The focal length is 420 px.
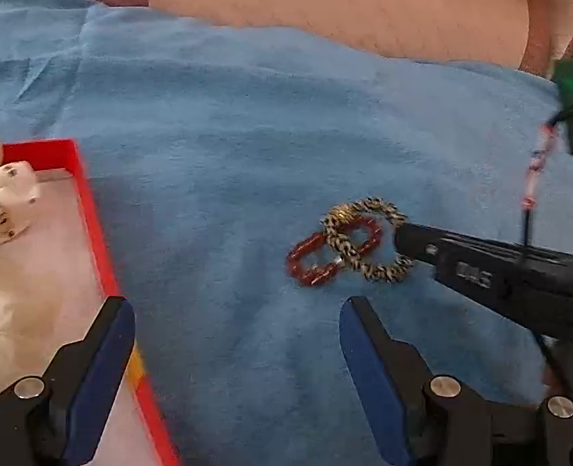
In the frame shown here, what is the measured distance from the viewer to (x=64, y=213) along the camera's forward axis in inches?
8.03

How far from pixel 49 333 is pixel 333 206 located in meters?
0.186

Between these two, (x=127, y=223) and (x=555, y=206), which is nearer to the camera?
(x=127, y=223)

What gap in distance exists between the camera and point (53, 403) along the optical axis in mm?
69

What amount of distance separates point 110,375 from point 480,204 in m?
0.315

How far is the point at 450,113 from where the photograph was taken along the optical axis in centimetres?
43.4

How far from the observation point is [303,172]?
0.286 meters

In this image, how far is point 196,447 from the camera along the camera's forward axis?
0.152 meters

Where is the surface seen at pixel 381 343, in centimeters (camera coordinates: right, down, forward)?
(2.3, 2.6, 9.6)

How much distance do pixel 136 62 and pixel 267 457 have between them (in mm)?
303

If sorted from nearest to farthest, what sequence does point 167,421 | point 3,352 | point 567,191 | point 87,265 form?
point 3,352
point 167,421
point 87,265
point 567,191

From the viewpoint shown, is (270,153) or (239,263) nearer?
(239,263)

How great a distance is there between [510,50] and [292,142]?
0.544 metres

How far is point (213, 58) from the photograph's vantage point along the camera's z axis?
0.368 m

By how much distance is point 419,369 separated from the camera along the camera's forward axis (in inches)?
3.42

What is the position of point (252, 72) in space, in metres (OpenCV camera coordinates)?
(-0.029, -0.144, 0.354)

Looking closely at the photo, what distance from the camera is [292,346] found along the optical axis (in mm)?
201

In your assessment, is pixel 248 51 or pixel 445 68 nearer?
pixel 248 51

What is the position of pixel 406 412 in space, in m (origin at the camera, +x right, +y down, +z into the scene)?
(0.024, 0.035, 0.074)

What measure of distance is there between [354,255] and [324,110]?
0.155 meters

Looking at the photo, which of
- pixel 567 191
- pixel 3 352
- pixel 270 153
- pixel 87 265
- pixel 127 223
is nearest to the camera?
pixel 3 352

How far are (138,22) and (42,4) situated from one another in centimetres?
12.9

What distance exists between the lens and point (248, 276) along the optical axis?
22.1cm
